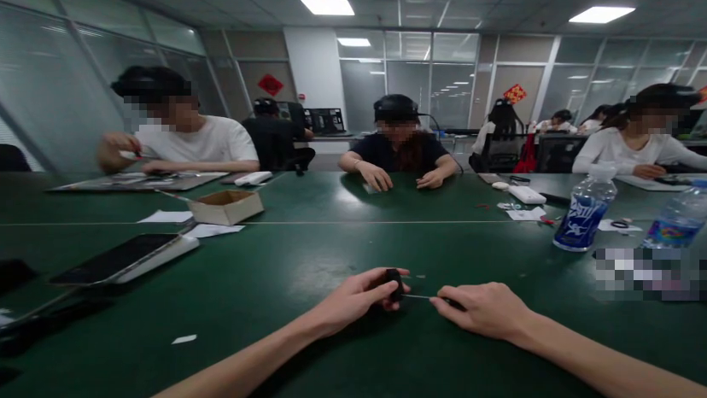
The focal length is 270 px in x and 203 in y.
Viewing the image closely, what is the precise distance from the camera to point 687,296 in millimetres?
368

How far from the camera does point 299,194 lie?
0.972 meters

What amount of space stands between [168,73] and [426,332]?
4.605 feet

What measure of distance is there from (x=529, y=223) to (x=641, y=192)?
26.84 inches

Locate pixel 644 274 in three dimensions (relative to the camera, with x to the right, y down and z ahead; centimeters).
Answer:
(63.6, 21.6, 43.7)

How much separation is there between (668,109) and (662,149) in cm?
26.1

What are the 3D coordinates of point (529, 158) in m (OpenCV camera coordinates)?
(1.559, -0.493, 2.153)

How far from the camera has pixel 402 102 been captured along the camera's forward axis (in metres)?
1.084

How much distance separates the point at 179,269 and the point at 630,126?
181.0 cm

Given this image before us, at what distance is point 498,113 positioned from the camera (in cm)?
232.5

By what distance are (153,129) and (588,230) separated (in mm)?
1878

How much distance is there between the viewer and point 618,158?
112.4cm

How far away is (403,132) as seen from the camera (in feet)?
3.807

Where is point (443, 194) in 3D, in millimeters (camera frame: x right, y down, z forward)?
(315, -23, 896)

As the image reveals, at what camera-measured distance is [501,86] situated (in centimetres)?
552.5

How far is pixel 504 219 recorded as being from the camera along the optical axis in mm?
630

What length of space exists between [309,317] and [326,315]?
0.018 m

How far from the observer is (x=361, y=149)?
1.259m
